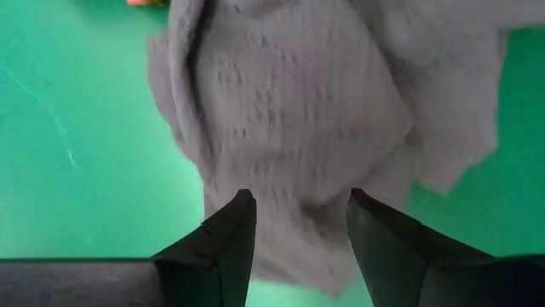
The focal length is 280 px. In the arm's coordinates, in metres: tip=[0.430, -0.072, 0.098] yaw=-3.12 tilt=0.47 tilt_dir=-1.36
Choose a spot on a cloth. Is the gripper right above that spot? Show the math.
Cloth: pixel (326, 96)
Where the gripper would land: (301, 199)
Offset right in the image ~ 0.013 m
Offset up in the image ~ 0.054 m
Image right, in the arm's axes = (cos(yaw), sin(yaw)) = (cos(-3.12), sin(-3.12)) = (-1.000, -0.022)
Image up, in the arm's axes = (-sin(yaw), cos(yaw)) = (0.022, -1.000)
Move = offset right * image right + offset up * image up = 0.013 * (-1.000, -0.022) + 0.054 * (0.022, -1.000) = (-0.012, -0.054) m
New position = tip + move = (0.430, -0.072) + (-0.012, -0.054) = (0.418, -0.126) m
Distance to move = sqrt((-0.012)**2 + (-0.054)**2) = 0.055 m
Lined up (within 0.02 m)? 0.055 >= 0.02, so no
